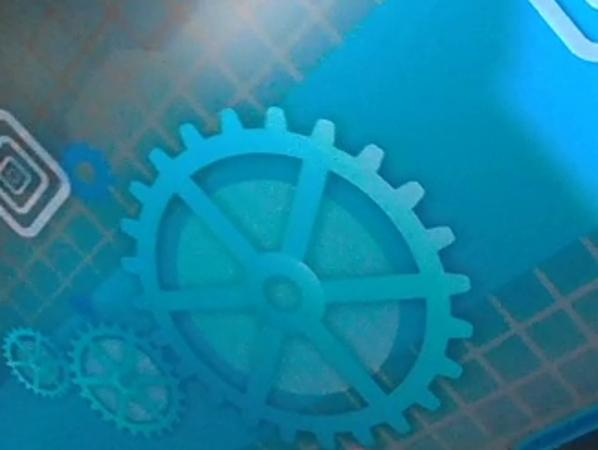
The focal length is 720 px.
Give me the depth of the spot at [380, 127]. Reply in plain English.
The camera is separated from the spot at [380, 127] by 46.5 centimetres.
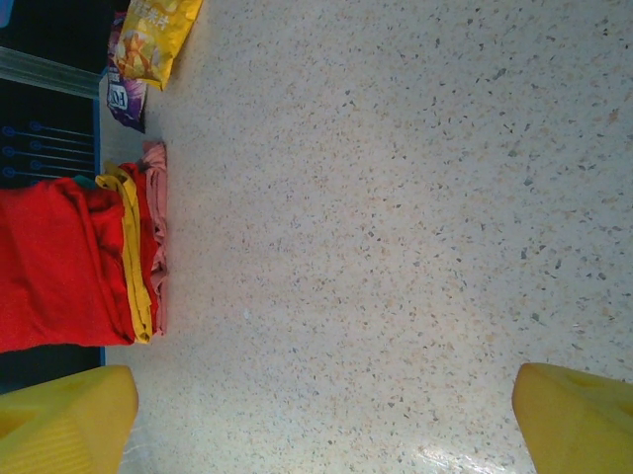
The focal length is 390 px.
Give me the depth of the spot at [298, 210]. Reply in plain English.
The camera is separated from the spot at [298, 210] by 31.8 centimetres.
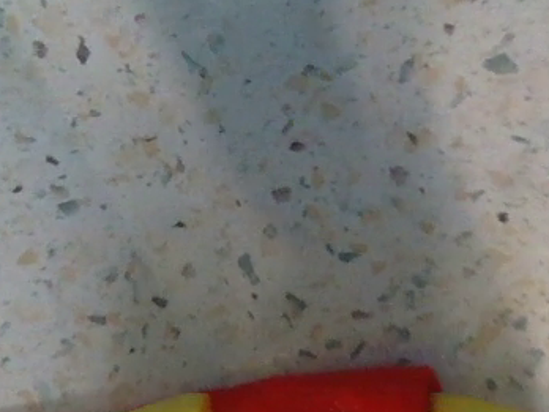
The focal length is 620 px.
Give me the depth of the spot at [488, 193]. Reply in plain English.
The camera is separated from the spot at [488, 193] by 8.5 centimetres.
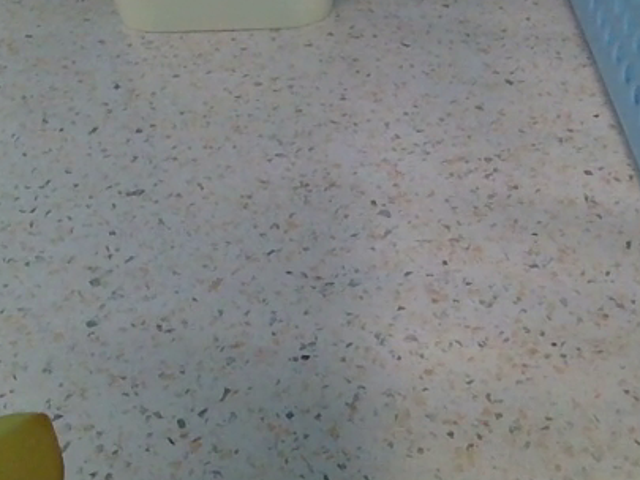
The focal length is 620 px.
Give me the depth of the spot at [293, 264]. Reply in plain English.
The camera is separated from the spot at [293, 264] by 22.9 centimetres.
